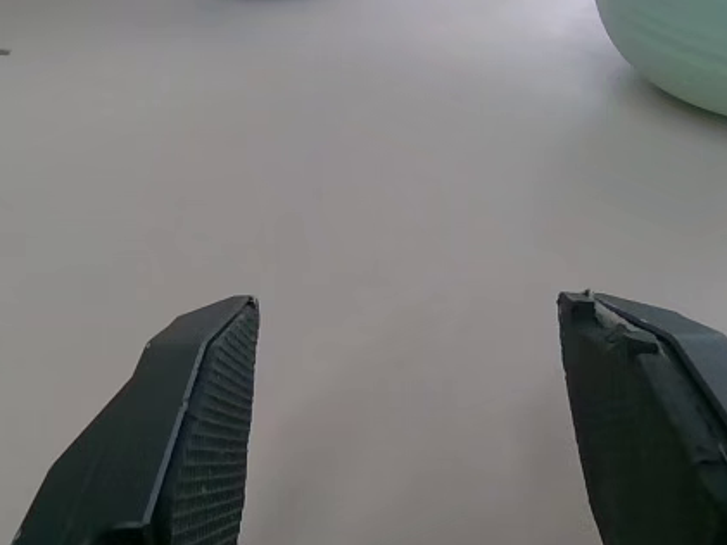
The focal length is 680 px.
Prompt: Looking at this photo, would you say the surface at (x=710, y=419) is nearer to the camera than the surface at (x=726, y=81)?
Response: yes

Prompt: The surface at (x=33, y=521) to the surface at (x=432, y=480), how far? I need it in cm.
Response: roughly 6.3 cm

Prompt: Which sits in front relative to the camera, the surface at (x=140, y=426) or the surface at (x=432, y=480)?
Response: the surface at (x=140, y=426)

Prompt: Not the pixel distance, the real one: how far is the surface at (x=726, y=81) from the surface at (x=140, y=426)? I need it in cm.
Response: roughly 21.2 cm

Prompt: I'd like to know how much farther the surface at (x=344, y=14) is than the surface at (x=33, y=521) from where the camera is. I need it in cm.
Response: roughly 23.3 cm

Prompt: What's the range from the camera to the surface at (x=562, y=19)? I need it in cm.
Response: roughly 28.8 cm

